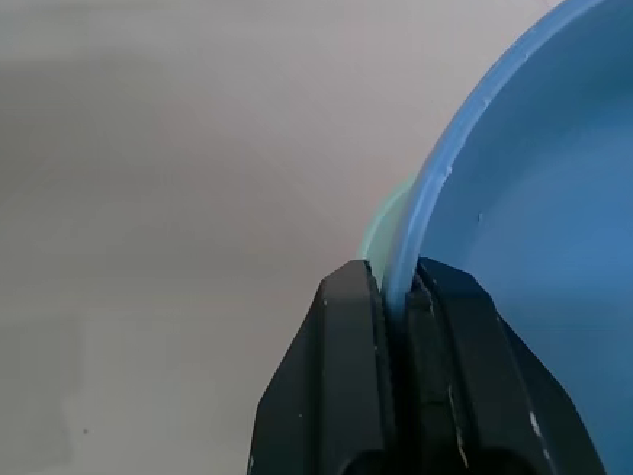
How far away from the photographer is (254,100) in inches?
11.50

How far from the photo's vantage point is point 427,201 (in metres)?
0.078

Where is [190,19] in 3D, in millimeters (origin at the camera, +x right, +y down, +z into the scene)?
(-70, -122, 317)

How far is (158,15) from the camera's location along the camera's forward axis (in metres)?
0.316

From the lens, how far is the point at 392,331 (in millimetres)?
79

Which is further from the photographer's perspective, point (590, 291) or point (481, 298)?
point (590, 291)

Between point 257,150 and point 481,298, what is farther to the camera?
point 257,150

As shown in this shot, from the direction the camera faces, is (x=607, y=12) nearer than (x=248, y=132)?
Yes

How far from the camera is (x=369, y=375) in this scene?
0.065 m

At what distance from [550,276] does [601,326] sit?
0.061 ft

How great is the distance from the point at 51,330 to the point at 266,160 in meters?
0.117

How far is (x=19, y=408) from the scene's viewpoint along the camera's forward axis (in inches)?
7.90

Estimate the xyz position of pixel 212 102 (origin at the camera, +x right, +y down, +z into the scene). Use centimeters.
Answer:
(-5.2, -6.8, 28.7)

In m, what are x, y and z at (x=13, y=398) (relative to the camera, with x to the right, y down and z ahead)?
(-0.105, 0.056, 0.202)

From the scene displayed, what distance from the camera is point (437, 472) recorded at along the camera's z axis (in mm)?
61

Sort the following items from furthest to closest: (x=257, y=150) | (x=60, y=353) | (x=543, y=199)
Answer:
(x=257, y=150)
(x=60, y=353)
(x=543, y=199)

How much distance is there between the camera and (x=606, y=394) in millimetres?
131

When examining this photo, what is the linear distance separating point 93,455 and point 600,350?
162 millimetres

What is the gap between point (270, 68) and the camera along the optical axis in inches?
12.04

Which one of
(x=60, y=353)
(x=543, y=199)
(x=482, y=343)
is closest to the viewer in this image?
(x=482, y=343)

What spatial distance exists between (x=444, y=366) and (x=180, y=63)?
268 millimetres
